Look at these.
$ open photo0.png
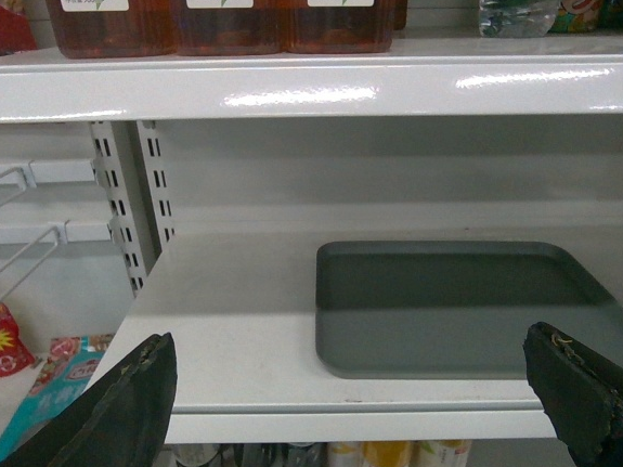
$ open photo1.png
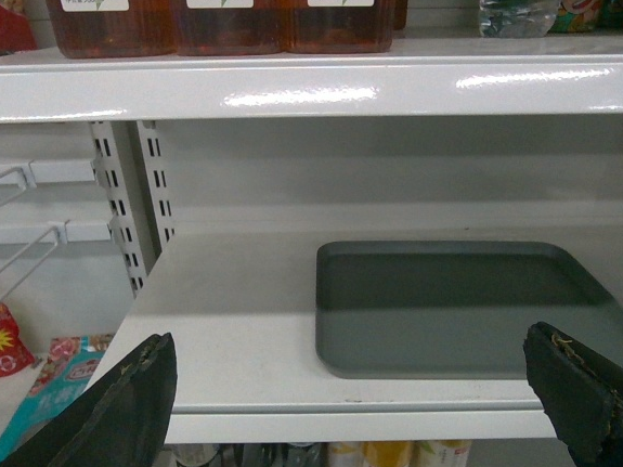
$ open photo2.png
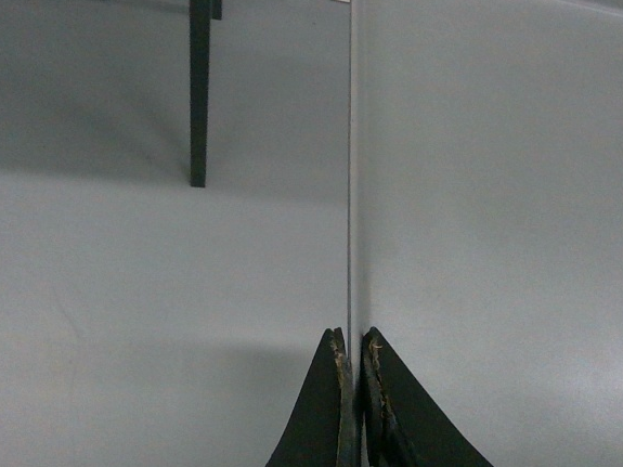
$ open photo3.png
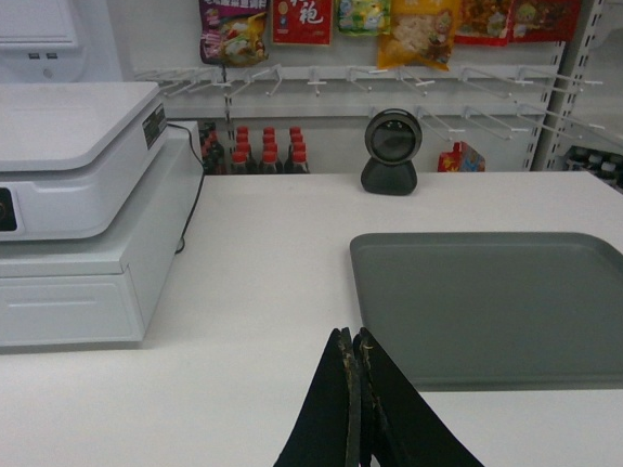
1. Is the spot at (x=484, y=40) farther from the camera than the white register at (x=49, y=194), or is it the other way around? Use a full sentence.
Measured from the camera, the farther of the spot at (x=484, y=40) and the white register at (x=49, y=194) is the spot at (x=484, y=40).
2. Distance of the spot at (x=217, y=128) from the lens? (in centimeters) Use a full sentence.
Relative to the camera, the spot at (x=217, y=128) sits at a depth of 121.7 cm.
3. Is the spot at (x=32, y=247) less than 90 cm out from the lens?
yes
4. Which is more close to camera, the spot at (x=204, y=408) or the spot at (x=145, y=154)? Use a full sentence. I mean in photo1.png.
In the comparison between the spot at (x=204, y=408) and the spot at (x=145, y=154), the closer to the camera is the spot at (x=204, y=408).
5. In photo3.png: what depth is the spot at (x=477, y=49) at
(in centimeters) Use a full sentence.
Along the camera's viewing axis, the spot at (x=477, y=49) is 115.4 cm out.
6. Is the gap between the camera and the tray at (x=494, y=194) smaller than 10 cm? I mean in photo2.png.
no
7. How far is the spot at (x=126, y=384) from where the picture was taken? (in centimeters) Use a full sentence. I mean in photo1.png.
The photo places the spot at (x=126, y=384) at a depth of 7.8 cm.
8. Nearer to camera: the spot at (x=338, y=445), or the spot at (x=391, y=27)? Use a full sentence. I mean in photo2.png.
From the camera's viewpoint, the closer of the spot at (x=338, y=445) and the spot at (x=391, y=27) is the spot at (x=338, y=445).
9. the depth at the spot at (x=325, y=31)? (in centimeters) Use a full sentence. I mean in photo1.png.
From the lens, the spot at (x=325, y=31) is about 26.4 cm away.
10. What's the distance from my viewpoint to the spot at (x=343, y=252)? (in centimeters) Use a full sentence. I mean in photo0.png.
The spot at (x=343, y=252) has a depth from the camera of 62.8 cm.
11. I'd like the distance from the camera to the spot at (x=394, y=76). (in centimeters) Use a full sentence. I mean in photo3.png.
By my estimate, the spot at (x=394, y=76) is 116.0 cm from the camera.
